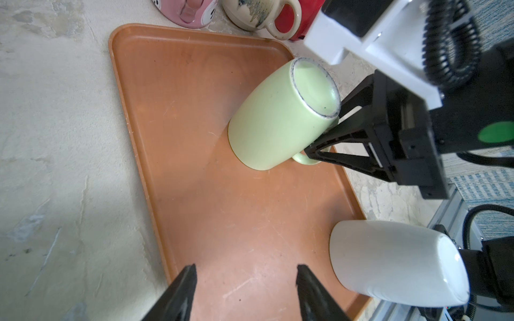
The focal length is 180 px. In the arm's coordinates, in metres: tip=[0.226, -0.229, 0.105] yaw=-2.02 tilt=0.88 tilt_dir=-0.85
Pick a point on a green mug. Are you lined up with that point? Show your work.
Green mug: at (290, 109)
Going straight down, the gripper lands at: (203, 241)
Error right in the image ≈ 0.045 m
Error up in the image ≈ 0.100 m
Image right, in the arm's axes = (cos(yaw), sin(yaw)) = (cos(-2.02), sin(-2.02)) = (-0.434, -0.901)
Image up, in the arm's axes = (-sin(yaw), cos(yaw)) = (0.901, -0.434)
Move = error right * image right + error up * image up = 0.045 * (-0.434, -0.901) + 0.100 * (0.901, -0.434) = (0.071, -0.084) m
Target = tip + move = (0.226, -0.229) + (0.071, -0.084) = (0.297, -0.313) m
Length of the move = sqrt(0.071^2 + (-0.084)^2) = 0.110 m
Lined up (within 0.02 m)? 0.110 >= 0.02, so no
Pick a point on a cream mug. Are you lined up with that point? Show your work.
Cream mug: at (254, 15)
Going straight down, the gripper lands at: (203, 241)
Error right in the image ≈ 0.046 m
Error up in the image ≈ 0.275 m
Image right, in the arm's axes = (cos(yaw), sin(yaw)) = (cos(-2.02), sin(-2.02)) = (-0.434, -0.901)
Image up, in the arm's axes = (-sin(yaw), cos(yaw)) = (0.901, -0.434)
Move = error right * image right + error up * image up = 0.046 * (-0.434, -0.901) + 0.275 * (0.901, -0.434) = (0.228, -0.161) m
Target = tip + move = (0.226, -0.229) + (0.228, -0.161) = (0.454, -0.390) m
Length of the move = sqrt(0.228^2 + (-0.161)^2) = 0.279 m
Lined up (within 0.02 m)? 0.279 >= 0.02, so no
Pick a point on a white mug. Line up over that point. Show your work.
White mug: at (397, 262)
Going straight down, the gripper lands at: (203, 241)
Error right in the image ≈ 0.173 m
Error up in the image ≈ -0.020 m
Image right, in the arm's axes = (cos(yaw), sin(yaw)) = (cos(-2.02), sin(-2.02)) = (-0.434, -0.901)
Image up, in the arm's axes = (-sin(yaw), cos(yaw)) = (0.901, -0.434)
Move = error right * image right + error up * image up = 0.173 * (-0.434, -0.901) + (-0.020) * (0.901, -0.434) = (-0.093, -0.147) m
Target = tip + move = (0.226, -0.229) + (-0.093, -0.147) = (0.133, -0.376) m
Length of the move = sqrt((-0.093)^2 + (-0.147)^2) = 0.174 m
Already lined up (within 0.02 m)? 0.174 >= 0.02, so no
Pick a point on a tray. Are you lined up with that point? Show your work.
Tray: at (245, 222)
Going straight down, the gripper lands at: (203, 241)
Error right in the image ≈ 0.045 m
Error up in the image ≈ 0.016 m
Image right, in the arm's axes = (cos(yaw), sin(yaw)) = (cos(-2.02), sin(-2.02)) = (-0.434, -0.901)
Image up, in the arm's axes = (-sin(yaw), cos(yaw)) = (0.901, -0.434)
Move = error right * image right + error up * image up = 0.045 * (-0.434, -0.901) + 0.016 * (0.901, -0.434) = (-0.005, -0.047) m
Target = tip + move = (0.226, -0.229) + (-0.005, -0.047) = (0.221, -0.276) m
Length of the move = sqrt((-0.005)^2 + (-0.047)^2) = 0.047 m
Lined up (within 0.02 m)? 0.047 >= 0.02, so no
